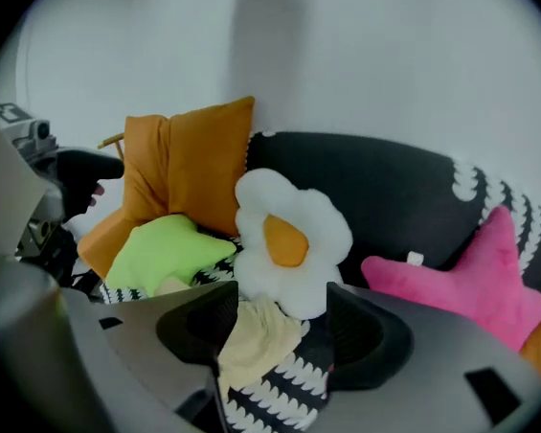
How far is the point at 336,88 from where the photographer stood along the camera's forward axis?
205mm

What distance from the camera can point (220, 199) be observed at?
0.366m

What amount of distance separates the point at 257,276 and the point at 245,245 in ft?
0.303

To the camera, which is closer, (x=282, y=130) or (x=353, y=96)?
(x=353, y=96)

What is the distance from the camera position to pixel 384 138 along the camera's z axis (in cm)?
19.9

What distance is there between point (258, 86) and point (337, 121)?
229mm

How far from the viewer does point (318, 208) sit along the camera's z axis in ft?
0.773

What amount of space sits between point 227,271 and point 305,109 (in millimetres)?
432

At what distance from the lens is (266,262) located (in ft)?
1.086

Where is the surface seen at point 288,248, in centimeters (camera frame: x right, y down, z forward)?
(3.8, 6.7, 29.7)

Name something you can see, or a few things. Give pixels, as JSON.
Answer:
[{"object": "shorts", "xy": [249, 344]}]

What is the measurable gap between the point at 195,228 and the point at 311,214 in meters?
0.333

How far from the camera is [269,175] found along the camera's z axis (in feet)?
0.922

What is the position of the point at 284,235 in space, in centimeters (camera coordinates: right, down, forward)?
(3.0, 3.9, 29.9)

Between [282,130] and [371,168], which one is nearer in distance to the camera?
[371,168]

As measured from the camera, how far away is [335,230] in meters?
0.224

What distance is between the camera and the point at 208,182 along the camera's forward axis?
0.351m
